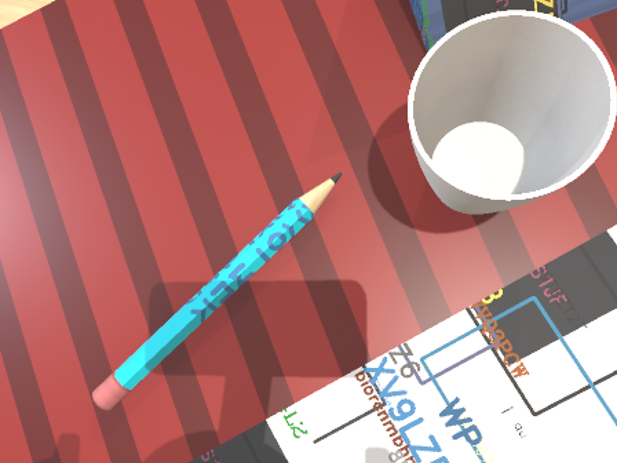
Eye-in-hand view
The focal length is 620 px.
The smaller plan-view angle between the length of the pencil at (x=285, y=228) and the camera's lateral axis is 43°.
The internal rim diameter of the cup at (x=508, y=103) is 4.5 centimetres.
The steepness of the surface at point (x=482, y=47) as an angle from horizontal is 83°.
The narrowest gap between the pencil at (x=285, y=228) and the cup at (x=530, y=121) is 2.8 centimetres.
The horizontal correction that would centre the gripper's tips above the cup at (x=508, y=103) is 11.7 centimetres.
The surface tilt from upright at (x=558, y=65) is 7°.
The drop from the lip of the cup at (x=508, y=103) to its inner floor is 5.4 centimetres.
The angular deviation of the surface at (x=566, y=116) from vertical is 8°.
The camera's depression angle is 77°.
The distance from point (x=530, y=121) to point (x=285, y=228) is 8.3 centimetres.
